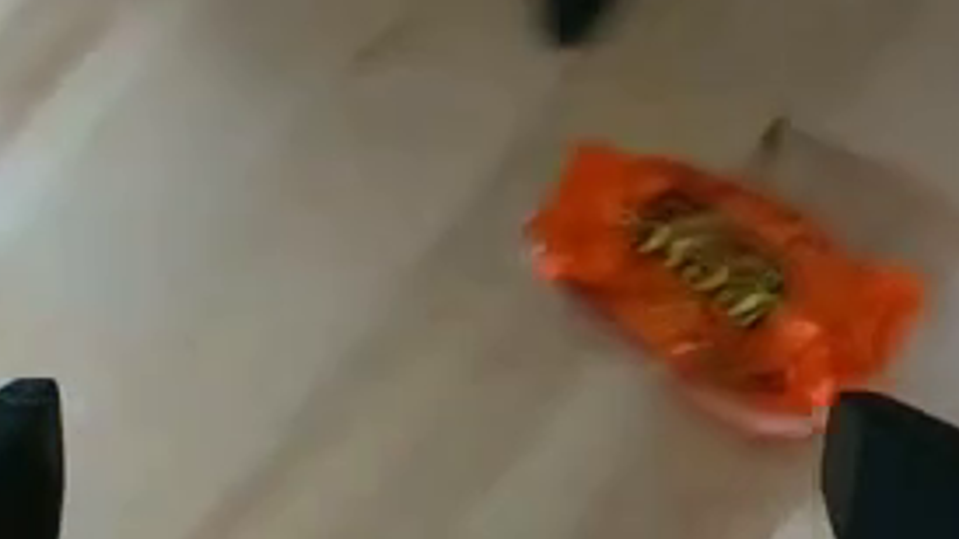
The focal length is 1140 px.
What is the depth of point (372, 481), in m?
0.24
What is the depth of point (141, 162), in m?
0.28
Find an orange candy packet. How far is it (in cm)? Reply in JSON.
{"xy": [775, 316], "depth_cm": 21.5}
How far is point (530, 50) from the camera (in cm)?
26.8
